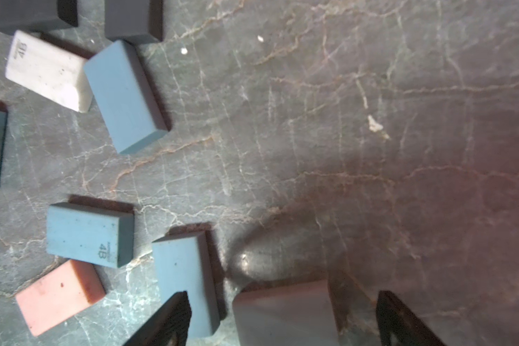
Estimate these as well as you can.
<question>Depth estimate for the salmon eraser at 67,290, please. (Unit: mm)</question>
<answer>122 mm</answer>
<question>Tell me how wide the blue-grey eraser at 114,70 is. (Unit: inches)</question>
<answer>1.0 in</answer>
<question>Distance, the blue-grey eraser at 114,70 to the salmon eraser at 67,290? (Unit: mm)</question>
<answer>108 mm</answer>
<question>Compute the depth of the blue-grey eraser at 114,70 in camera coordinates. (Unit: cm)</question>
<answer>11.1 cm</answer>
